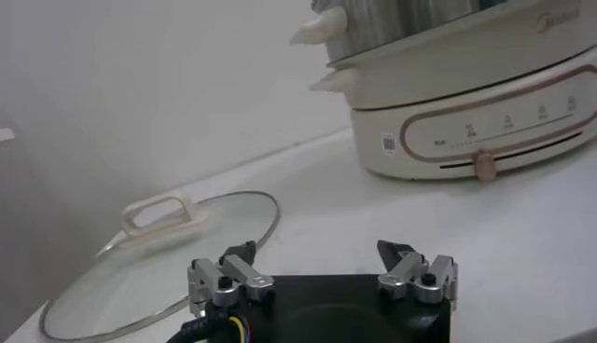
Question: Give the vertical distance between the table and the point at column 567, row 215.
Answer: Its height is 0 mm.

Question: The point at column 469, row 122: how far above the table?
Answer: It's 66 mm up.

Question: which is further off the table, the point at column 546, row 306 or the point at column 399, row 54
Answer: The point at column 399, row 54 is higher.

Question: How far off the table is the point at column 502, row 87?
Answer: It's 88 mm up.

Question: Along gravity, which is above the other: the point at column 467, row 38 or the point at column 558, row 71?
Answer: It's the point at column 467, row 38.

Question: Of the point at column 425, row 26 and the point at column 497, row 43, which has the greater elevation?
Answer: The point at column 425, row 26 is higher.

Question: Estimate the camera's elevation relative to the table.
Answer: It's 154 mm up.

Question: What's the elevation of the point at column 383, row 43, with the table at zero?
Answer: It's 151 mm up.

